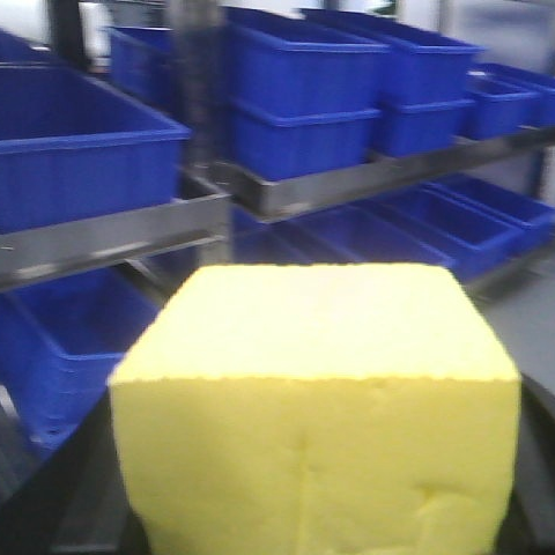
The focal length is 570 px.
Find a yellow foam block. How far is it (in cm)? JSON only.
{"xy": [316, 383], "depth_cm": 7.8}
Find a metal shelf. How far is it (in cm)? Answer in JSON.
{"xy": [87, 238], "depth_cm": 97.5}
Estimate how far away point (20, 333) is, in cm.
116.3
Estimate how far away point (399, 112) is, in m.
1.576
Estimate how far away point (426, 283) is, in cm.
10.7
